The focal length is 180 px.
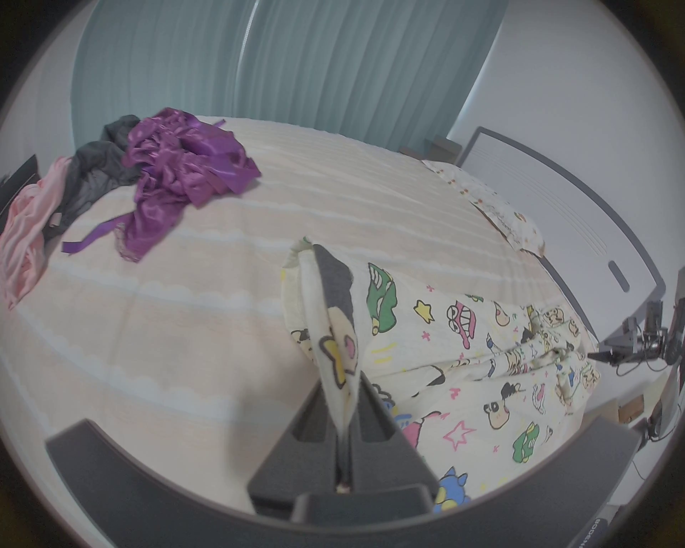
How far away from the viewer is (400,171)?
2.028 feet

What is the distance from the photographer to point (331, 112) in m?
1.009

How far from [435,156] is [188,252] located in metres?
1.766

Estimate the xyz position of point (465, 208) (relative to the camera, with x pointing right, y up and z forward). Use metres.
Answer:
(0.462, 0.246, 0.588)

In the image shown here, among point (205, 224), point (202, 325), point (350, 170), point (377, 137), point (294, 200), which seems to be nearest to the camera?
point (202, 325)

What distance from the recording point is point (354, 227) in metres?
0.249

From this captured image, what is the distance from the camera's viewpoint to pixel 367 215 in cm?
28.5

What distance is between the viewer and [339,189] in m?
0.326

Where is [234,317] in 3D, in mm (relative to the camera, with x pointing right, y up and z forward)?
(-80, -32, 125)

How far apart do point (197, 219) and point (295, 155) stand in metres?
0.336

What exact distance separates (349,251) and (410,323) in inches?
4.07

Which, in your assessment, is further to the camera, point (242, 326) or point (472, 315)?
point (472, 315)

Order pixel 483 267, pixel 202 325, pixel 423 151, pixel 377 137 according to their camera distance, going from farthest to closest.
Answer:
pixel 423 151 → pixel 377 137 → pixel 483 267 → pixel 202 325

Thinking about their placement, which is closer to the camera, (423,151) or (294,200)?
(294,200)

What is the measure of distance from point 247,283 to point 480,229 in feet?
2.070

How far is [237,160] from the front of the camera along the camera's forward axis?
0.237m

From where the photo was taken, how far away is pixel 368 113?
1051mm

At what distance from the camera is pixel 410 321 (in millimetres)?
157

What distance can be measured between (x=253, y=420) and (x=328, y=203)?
0.906 feet

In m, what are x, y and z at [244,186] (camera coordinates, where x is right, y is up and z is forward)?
(-0.140, 0.127, 0.235)

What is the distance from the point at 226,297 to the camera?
133 mm

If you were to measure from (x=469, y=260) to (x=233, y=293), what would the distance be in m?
0.367

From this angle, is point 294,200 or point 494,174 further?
point 494,174
